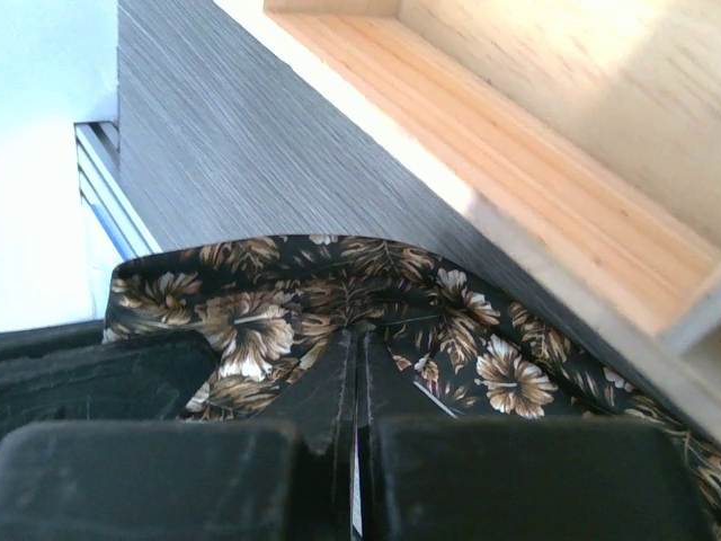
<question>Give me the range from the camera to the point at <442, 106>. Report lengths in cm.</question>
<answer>10.5 centimeters</answer>
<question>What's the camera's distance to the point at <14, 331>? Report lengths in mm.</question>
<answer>121 millimeters</answer>
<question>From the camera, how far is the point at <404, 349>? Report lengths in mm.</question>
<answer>149 millimeters</answer>
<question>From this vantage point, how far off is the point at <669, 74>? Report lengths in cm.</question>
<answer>9.6 centimeters</answer>
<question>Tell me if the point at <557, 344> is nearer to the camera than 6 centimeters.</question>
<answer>No</answer>
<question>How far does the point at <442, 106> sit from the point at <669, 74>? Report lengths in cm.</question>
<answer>4.5 centimeters</answer>
